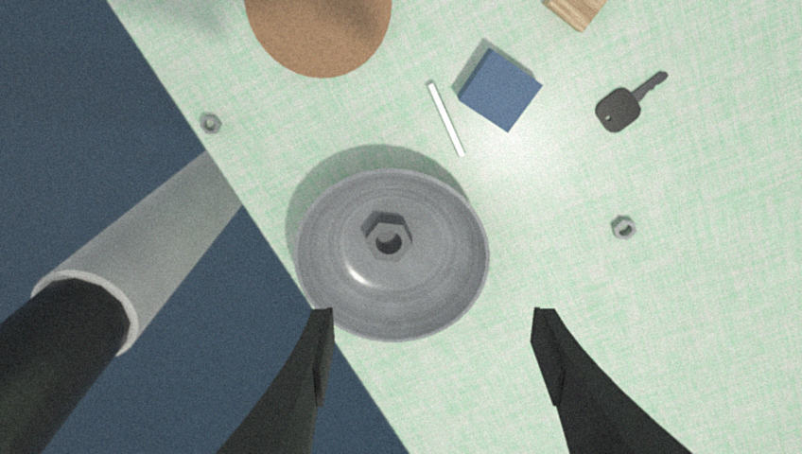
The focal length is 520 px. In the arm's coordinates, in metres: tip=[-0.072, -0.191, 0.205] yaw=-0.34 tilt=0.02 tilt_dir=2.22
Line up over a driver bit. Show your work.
Driver bit: at (445, 118)
Going straight down, the gripper lands at: (420, 140)
Gap right in the image ≈ 0.018 m
Gap up in the image ≈ 0.018 m
Image right, in the arm's axes = (cos(yaw), sin(yaw)) = (cos(-0.34), sin(-0.34)) = (0.943, -0.333)
Image up, in the arm's axes = (-sin(yaw), cos(yaw)) = (0.333, 0.943)
Move = gap right × image right + gap up × image up = 0.018 × (0.943, -0.333) + 0.018 × (0.333, 0.943) = (0.023, 0.011) m
Target = tip + move = (-0.072, -0.191) + (0.023, 0.011) = (-0.049, -0.180) m
Distance to move = √(0.023² + 0.011²) = 0.025 m
Lined up to begin with (within 0.02 m)? 0.025 ≥ 0.02, so no
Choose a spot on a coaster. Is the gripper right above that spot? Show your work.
Coaster: at (320, 33)
Going straight down, the gripper lands at: (420, 140)
Gap right in the image ≈ -0.070 m
Gap up in the image ≈ 0.076 m
Image right, in the arm's axes = (cos(yaw), sin(yaw)) = (cos(-0.34), sin(-0.34)) = (0.943, -0.333)
Image up, in the arm's axes = (-sin(yaw), cos(yaw)) = (0.333, 0.943)
Move = gap right × image right + gap up × image up = -0.070 × (0.943, -0.333) + 0.076 × (0.333, 0.943) = (-0.041, 0.095) m
Target = tip + move = (-0.072, -0.191) + (-0.041, 0.095) = (-0.113, -0.096) m
Distance to move = √((-0.041)² + 0.095²) = 0.103 m
Lined up (within 0.02 m)? 0.103 ≥ 0.02, so no
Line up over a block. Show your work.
Block: at (498, 90)
Going straight down, the gripper lands at: (420, 140)
Gap right in the image ≈ 0.052 m
Gap up in the image ≈ 0.041 m
Image right, in the arm's axes = (cos(yaw), sin(yaw)) = (cos(-0.34), sin(-0.34)) = (0.943, -0.333)
Image up, in the arm's axes = (-sin(yaw), cos(yaw)) = (0.333, 0.943)
Move = gap right × image right + gap up × image up = 0.052 × (0.943, -0.333) + 0.041 × (0.333, 0.943) = (0.063, 0.021) m
Target = tip + move = (-0.072, -0.191) + (0.063, 0.021) = (-0.009, -0.170) m
Distance to move = √(0.063² + 0.021²) = 0.066 m
Lined up to begin with (within 0.02 m)? 0.066 ≥ 0.02, so no
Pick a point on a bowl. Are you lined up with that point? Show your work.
Bowl: at (391, 287)
Going straight down, the gripper lands at: (420, 140)
Gap right in the image ≈ -0.022 m
Gap up in the image ≈ -0.126 m
Image right, in the arm's axes = (cos(yaw), sin(yaw)) = (cos(-0.34), sin(-0.34)) = (0.943, -0.333)
Image up, in the arm's axes = (-sin(yaw), cos(yaw)) = (0.333, 0.943)
Move = gap right × image right + gap up × image up = -0.022 × (0.943, -0.333) + (-0.126) × (0.333, 0.943) = (-0.063, -0.111) m
Target = tip + move = (-0.072, -0.191) + (-0.063, -0.111) = (-0.135, -0.302) m
Distance to move = √((-0.063)² + (-0.111)²) = 0.128 m
Lined up (within 0.02 m)? 0.128 ≥ 0.02, so no
